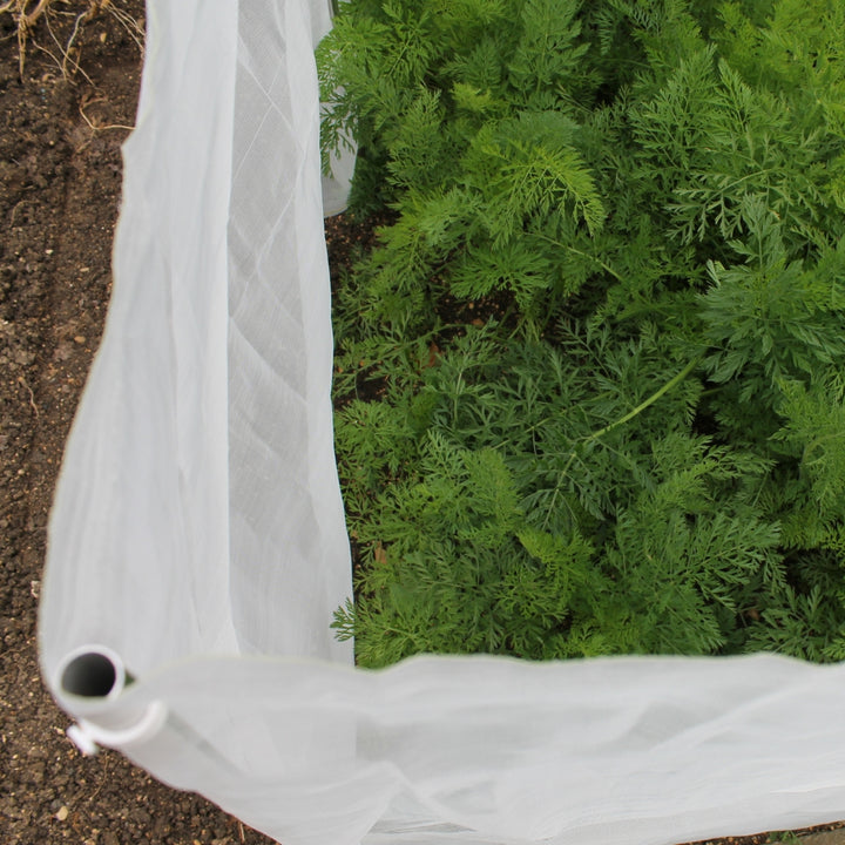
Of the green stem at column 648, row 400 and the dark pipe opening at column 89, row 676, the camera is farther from the green stem.
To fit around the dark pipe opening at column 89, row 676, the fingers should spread 3.0 centimetres.
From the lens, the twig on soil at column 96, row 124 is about 134.8 centimetres away.
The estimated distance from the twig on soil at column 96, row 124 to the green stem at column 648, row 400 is 74.3 centimetres.
